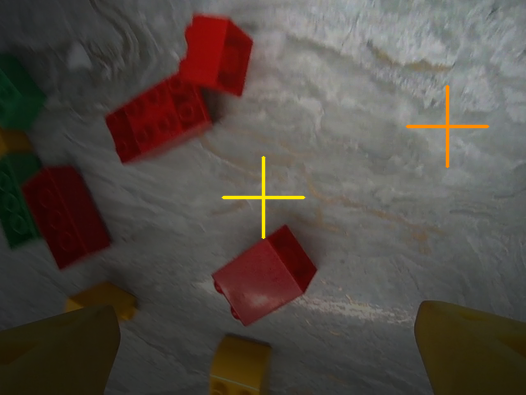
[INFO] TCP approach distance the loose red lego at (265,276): 5.3 cm.
